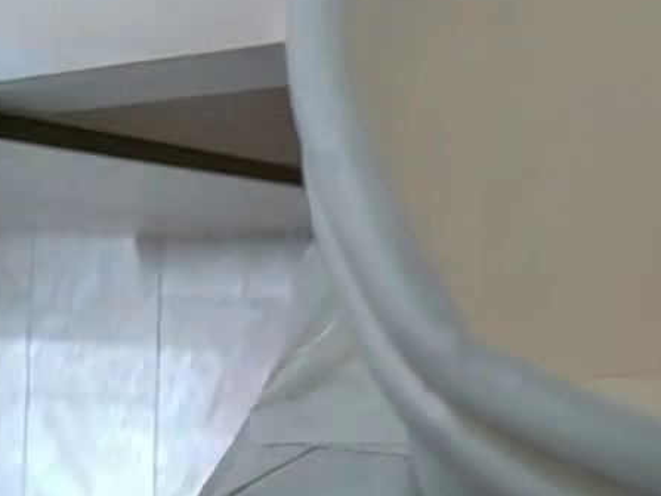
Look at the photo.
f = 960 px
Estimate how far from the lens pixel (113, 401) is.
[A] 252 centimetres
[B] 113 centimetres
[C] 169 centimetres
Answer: [C]
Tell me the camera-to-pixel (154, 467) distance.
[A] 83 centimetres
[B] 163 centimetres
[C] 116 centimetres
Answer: [B]
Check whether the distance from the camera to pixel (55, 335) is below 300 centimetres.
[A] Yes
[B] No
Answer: [A]
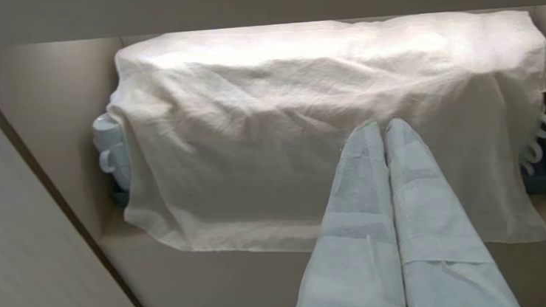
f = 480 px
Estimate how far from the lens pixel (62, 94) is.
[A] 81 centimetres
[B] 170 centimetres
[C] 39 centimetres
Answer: [A]
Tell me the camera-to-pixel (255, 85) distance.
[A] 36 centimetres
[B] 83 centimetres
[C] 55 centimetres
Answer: [B]
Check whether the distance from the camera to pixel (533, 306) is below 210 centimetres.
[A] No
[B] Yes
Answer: [B]
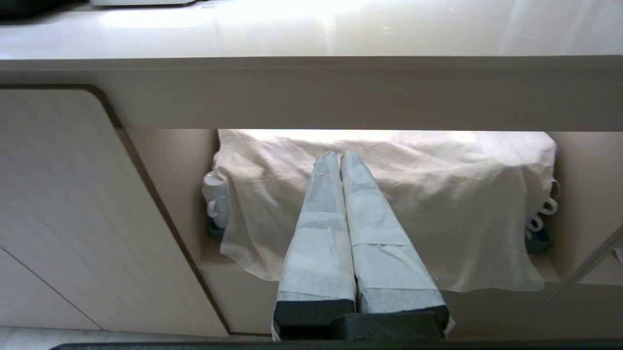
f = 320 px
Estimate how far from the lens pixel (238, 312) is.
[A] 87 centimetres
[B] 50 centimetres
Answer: [A]
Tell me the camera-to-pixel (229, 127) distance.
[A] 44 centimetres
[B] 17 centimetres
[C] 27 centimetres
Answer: [A]
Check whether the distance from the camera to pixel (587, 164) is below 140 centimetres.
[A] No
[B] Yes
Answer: [B]
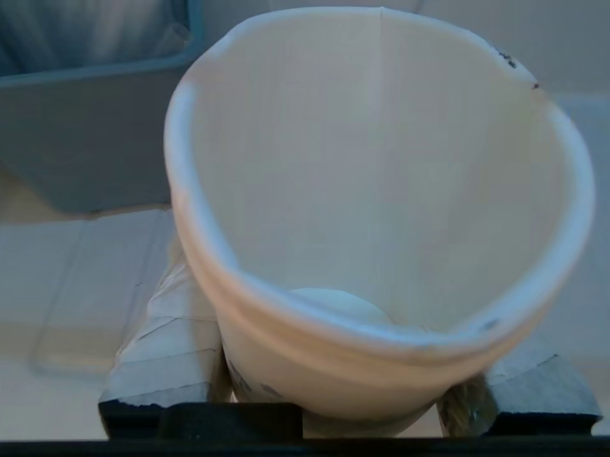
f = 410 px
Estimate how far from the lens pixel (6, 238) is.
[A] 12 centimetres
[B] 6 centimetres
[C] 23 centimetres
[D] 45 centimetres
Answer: [D]
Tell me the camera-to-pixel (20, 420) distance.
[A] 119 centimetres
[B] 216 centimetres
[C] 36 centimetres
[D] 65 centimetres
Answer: [C]
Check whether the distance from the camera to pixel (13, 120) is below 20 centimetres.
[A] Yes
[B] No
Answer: [B]
